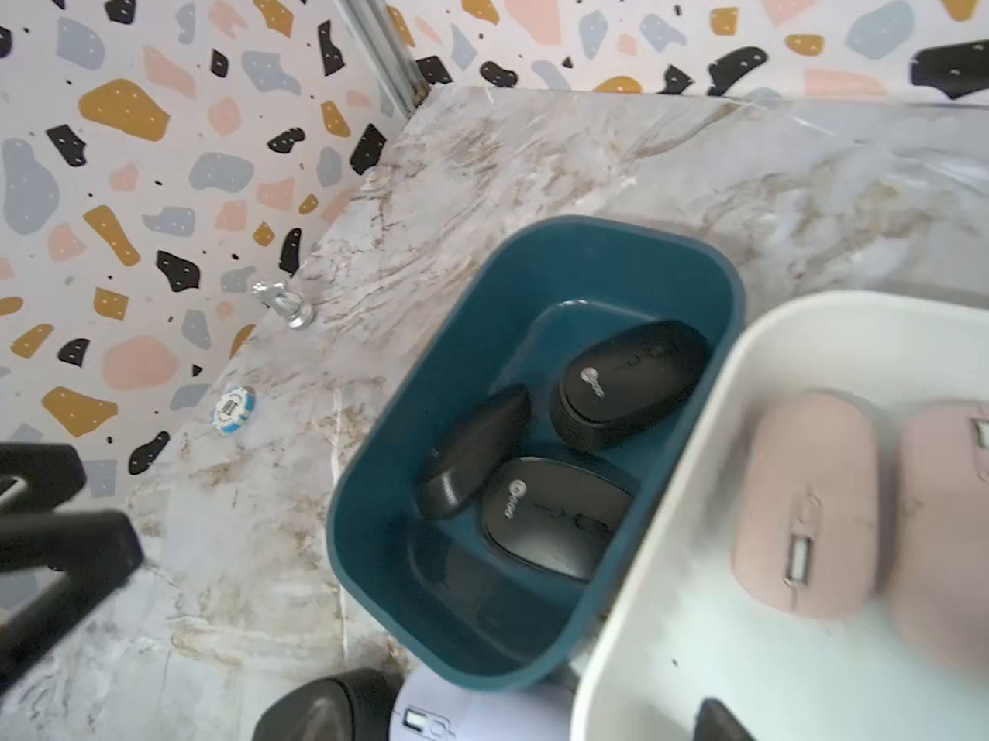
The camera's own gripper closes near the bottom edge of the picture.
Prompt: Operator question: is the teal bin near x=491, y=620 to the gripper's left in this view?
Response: yes

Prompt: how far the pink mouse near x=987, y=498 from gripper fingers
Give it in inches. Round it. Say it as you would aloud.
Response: nine inches

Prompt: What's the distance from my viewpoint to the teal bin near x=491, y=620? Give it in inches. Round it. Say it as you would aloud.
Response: twelve inches

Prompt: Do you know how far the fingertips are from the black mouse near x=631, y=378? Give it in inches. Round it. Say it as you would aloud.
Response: nine inches

